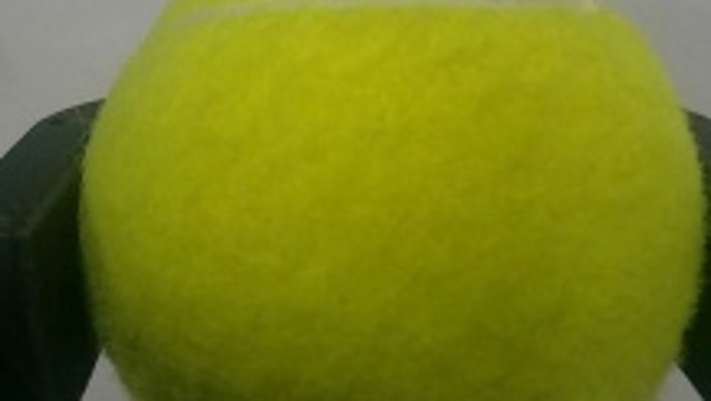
Depth check: is the surface at <80, 27> in front of the surface at <271, 188> from the camera's point of view? Write 1 for yes and 0 for no.
0

What's the distance to the surface at <83, 80> from the camera position?
roughly 8.0 in

What's the camera's distance to the surface at <472, 87>?
roughly 2.4 in

